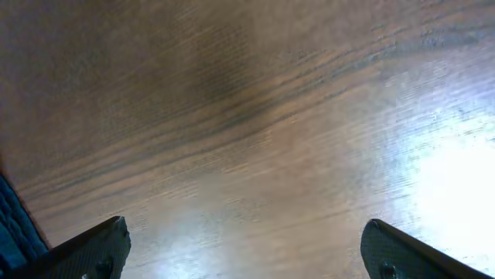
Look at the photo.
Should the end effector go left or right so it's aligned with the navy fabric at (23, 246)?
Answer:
left
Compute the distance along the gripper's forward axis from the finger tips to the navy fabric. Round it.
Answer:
0.11 metres
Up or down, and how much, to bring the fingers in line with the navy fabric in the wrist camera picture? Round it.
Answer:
down: 0.13 metres
